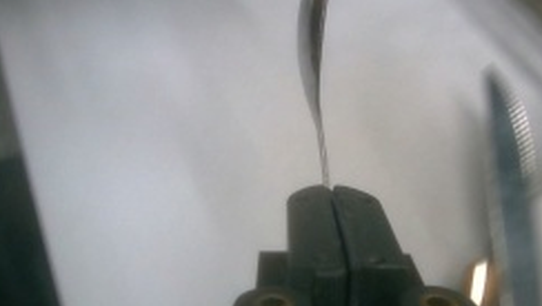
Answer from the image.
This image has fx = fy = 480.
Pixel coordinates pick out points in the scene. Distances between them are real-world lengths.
<question>How much distance lies between pixel (x=23, y=245) and pixel (x=3, y=231), point to point?</question>
<answer>0.9 inches</answer>
<question>Distance, pixel (x=454, y=264) to pixel (x=236, y=169)?</question>
<answer>3.7 inches</answer>
<question>Depth-wise, pixel (x=3, y=231) or pixel (x=218, y=269): which comes first?</question>
<answer>pixel (x=218, y=269)</answer>
<question>Distance from camera to pixel (x=236, y=169): does it exceed 18 inches? Write 1 for yes and 0 for no.</question>
<answer>0</answer>
<question>I'd like to know which is nearer the camera: pixel (x=23, y=245) or pixel (x=347, y=289).</question>
<answer>pixel (x=347, y=289)</answer>
<question>What depth would a depth sensor at the camera report for pixel (x=454, y=264)?</question>
<answer>6.9 inches</answer>
